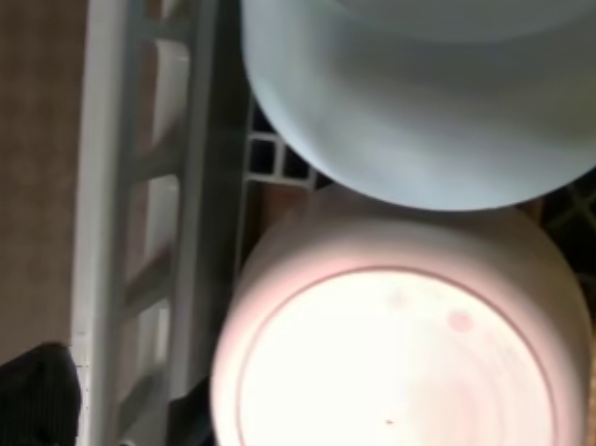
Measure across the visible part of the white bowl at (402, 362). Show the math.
Physical size ≈ 9.6 cm
Edge pixels: (218, 349), (589, 349)
Size in the image = 589 - 218 = 371 px
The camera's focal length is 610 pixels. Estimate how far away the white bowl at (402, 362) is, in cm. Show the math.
Distance = focal length × physical size / size in the image = 610 × 9.6 / 371 = 15.8 cm
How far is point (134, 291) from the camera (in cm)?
17.5
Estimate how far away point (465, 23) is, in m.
0.13
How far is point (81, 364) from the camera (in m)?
0.16
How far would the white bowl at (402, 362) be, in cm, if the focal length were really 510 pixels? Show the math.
Distance = focal length × physical size / size in the image = 510 × 9.6 / 371 = 13.2 cm
